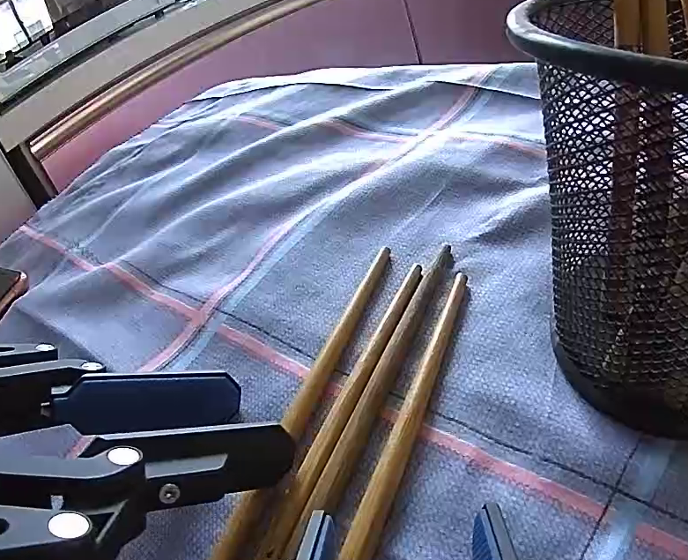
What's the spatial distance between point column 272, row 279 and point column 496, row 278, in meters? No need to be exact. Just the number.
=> 0.09
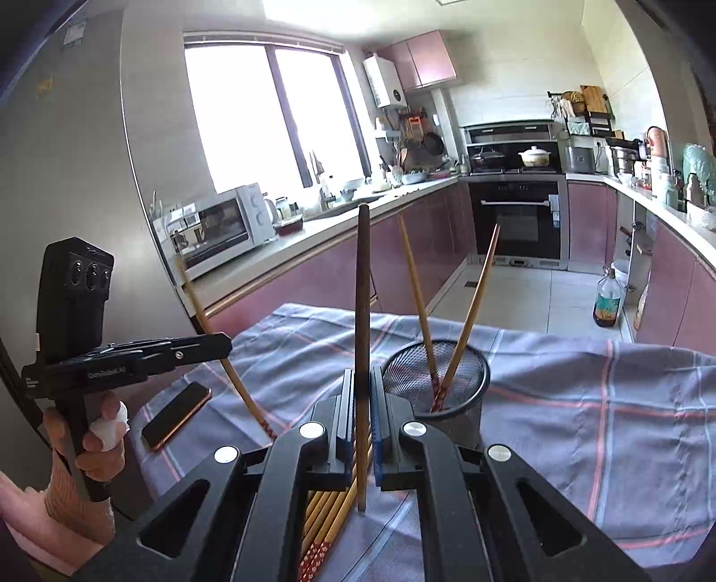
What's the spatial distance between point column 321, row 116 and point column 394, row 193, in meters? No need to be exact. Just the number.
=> 0.95
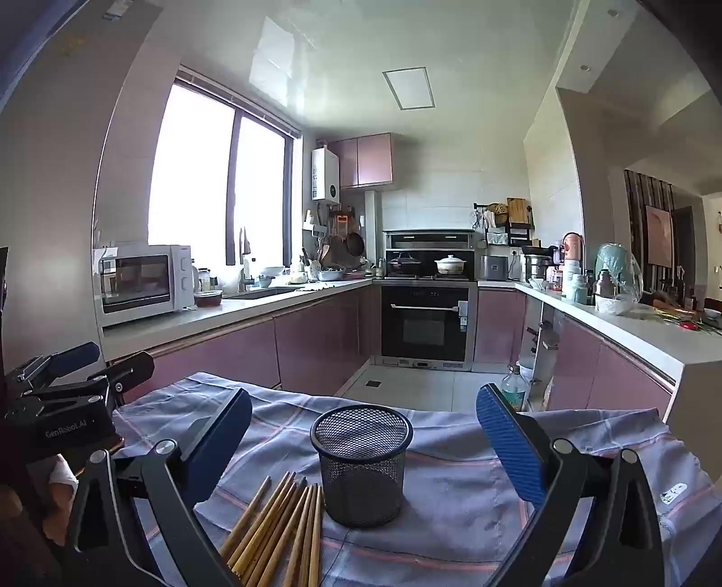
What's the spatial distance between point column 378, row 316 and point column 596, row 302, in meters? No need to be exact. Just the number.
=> 1.88
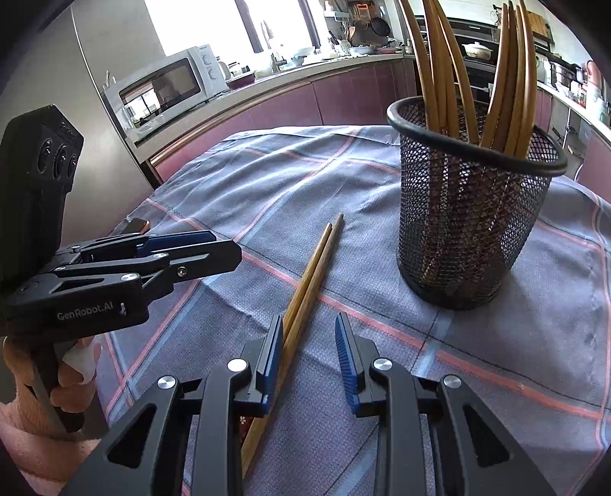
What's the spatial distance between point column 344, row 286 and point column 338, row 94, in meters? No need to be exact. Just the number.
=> 1.17
